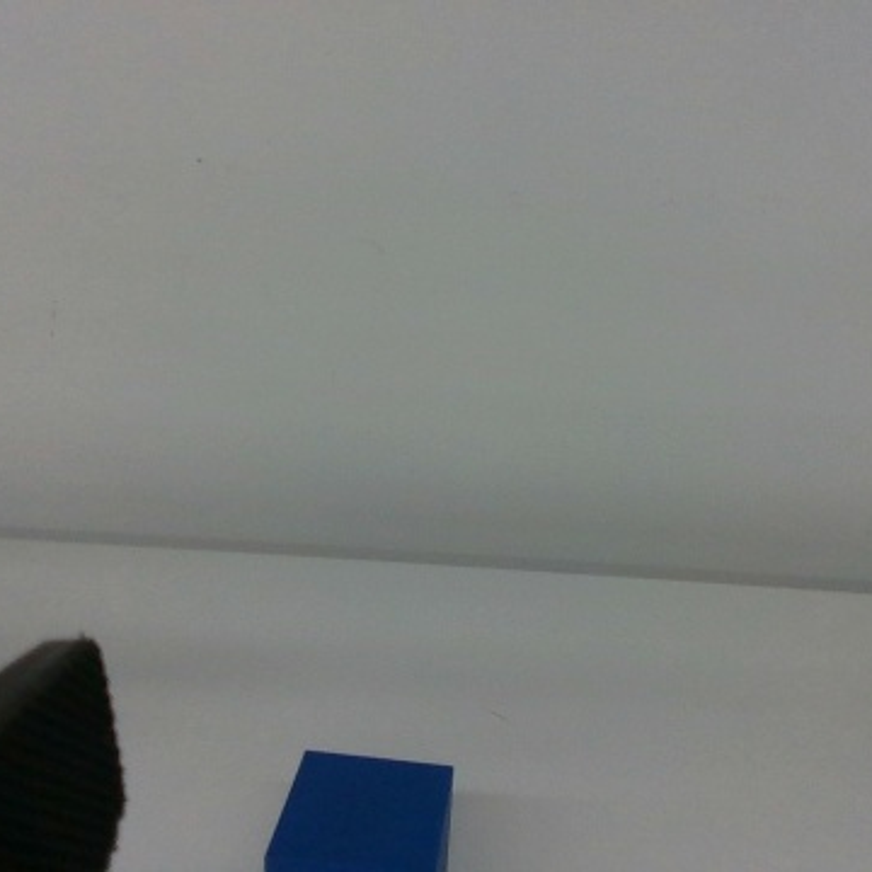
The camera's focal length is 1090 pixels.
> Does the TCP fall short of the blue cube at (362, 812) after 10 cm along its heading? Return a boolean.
True
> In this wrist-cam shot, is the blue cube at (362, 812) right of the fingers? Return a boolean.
False
